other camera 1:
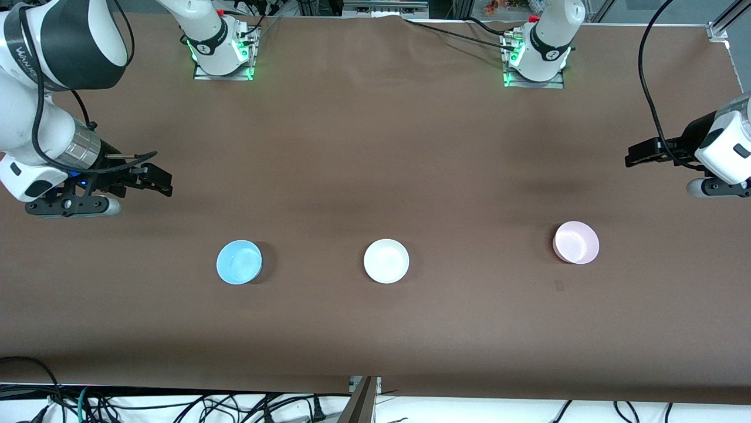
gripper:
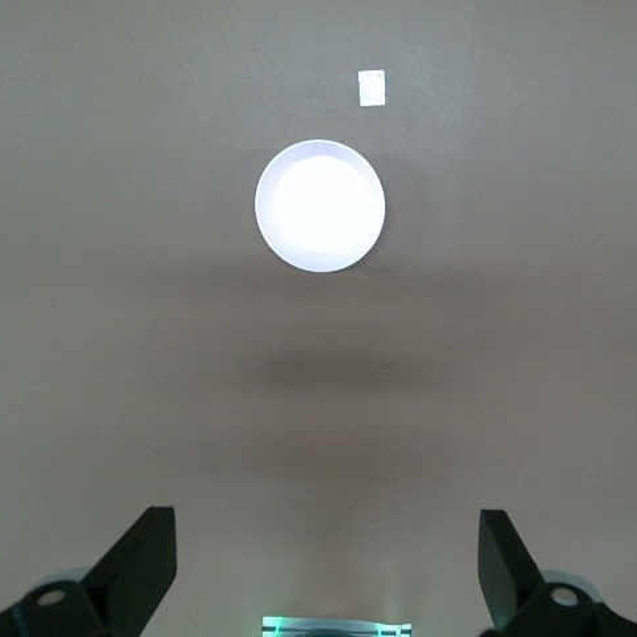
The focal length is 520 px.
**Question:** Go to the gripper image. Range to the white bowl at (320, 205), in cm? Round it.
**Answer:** 51 centimeters

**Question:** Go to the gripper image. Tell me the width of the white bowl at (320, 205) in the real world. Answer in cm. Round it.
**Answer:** 13 centimeters

